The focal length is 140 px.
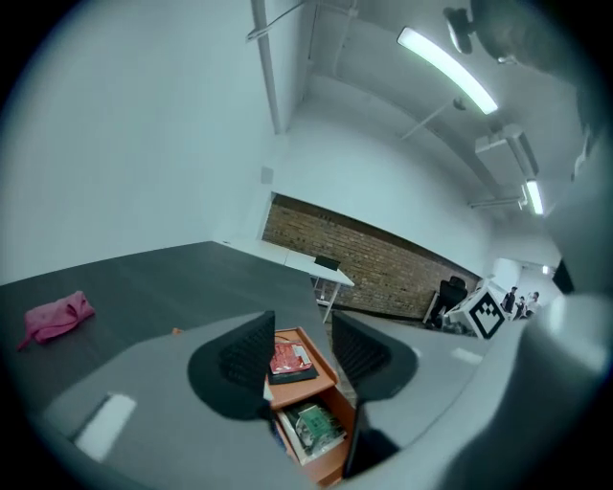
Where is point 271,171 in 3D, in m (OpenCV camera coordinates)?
(-0.326, -0.784, 1.471)

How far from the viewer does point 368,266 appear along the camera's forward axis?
6.278 ft

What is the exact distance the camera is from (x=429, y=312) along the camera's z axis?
1979 millimetres

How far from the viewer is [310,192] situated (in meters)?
1.661

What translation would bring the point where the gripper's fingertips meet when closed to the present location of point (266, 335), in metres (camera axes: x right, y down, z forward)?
(-0.031, 0.009, -0.023)

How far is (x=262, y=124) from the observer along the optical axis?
40.45 inches

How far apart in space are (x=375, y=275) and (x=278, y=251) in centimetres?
145.9

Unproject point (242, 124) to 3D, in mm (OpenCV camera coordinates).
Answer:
(-395, -802, 778)

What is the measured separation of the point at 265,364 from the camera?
8.5 centimetres

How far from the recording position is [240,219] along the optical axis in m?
1.380

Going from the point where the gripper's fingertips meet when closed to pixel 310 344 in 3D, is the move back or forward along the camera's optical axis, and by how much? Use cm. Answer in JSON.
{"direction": "forward", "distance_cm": 13.5}

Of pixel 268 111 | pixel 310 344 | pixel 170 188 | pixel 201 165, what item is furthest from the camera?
pixel 268 111

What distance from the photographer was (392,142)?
1.609 m

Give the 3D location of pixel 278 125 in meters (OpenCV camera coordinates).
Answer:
(-0.242, -1.230, 1.260)

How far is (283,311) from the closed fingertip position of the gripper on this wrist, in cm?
39.9

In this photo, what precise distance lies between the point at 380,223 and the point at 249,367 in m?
2.008

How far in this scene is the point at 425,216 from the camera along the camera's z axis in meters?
1.751

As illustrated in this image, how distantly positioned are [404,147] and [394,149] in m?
0.218

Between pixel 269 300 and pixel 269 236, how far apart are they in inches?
54.34

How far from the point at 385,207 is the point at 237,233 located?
5.949ft

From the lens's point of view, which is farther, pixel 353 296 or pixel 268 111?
pixel 353 296

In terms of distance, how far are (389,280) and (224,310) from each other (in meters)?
2.235

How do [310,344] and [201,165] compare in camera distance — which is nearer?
[310,344]

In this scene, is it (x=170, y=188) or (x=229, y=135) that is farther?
(x=229, y=135)

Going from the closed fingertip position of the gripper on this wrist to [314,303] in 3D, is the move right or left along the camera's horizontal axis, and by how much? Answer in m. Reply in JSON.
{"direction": "right", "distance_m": 0.047}

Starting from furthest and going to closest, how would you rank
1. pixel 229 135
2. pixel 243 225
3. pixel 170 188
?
pixel 243 225, pixel 229 135, pixel 170 188

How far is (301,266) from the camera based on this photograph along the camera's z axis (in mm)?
1118
